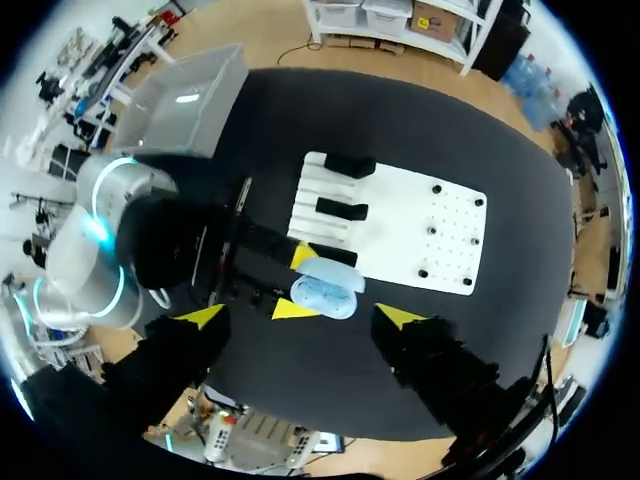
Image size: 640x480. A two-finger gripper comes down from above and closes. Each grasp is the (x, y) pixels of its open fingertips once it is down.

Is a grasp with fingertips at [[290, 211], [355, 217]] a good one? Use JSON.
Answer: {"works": false, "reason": "finger_hits_object"}

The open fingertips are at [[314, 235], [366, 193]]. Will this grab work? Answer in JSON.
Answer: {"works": false, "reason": "blocked"}

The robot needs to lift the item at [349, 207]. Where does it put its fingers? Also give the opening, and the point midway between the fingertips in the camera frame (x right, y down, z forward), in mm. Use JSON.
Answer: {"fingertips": [[313, 201], [371, 217]], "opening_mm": 81, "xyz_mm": [46, -32, 277]}

